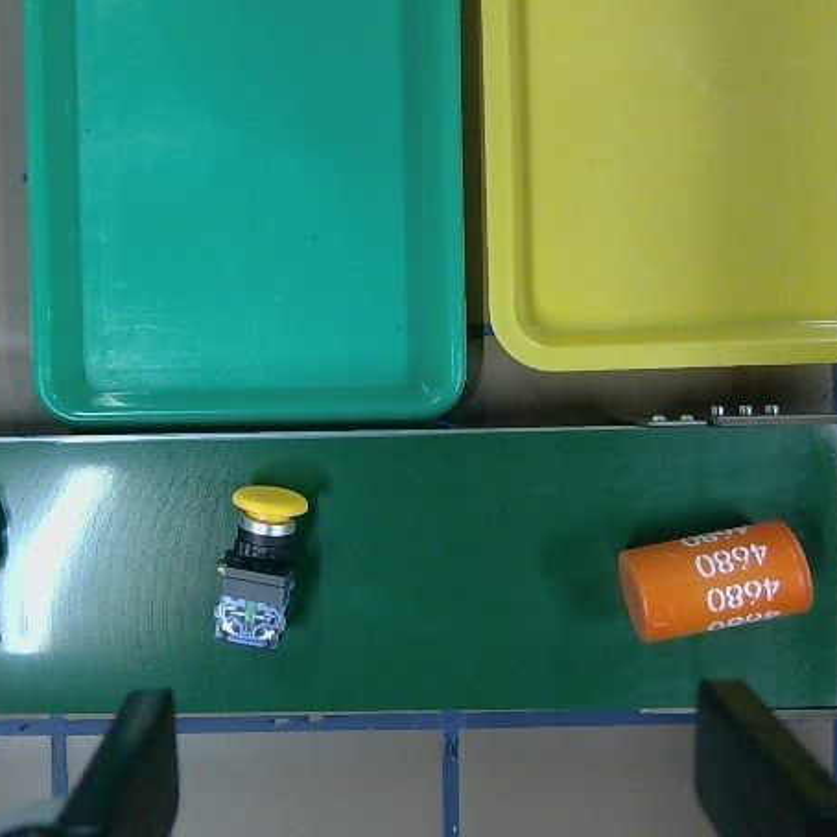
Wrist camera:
[request] Could you tell me whether the orange cylinder at 734,577 would fit into a gap 2 cm wide? Write 1 for yes and 0 for no.
[reply] 0
[request] What is the maximum extent of the orange cylinder at 734,577?
[reply] ~9.2 cm
[request] what is distance of the orange cylinder at 734,577 to the camera
[reply] ~43.2 cm
